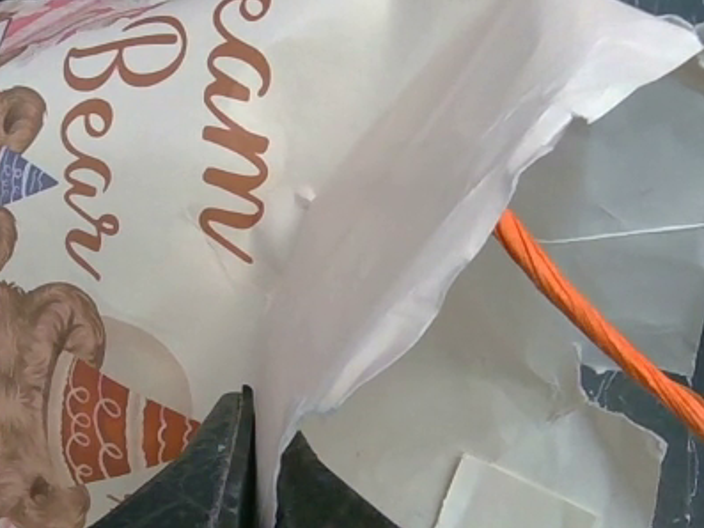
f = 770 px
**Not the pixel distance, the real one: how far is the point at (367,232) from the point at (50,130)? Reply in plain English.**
Approximately 7.5 centimeters.

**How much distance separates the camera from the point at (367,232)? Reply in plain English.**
12.2 centimeters from the camera.

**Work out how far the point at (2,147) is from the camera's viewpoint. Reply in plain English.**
It's 15.6 centimeters away.

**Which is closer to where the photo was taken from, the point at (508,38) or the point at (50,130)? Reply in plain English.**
The point at (508,38) is the nearer one.

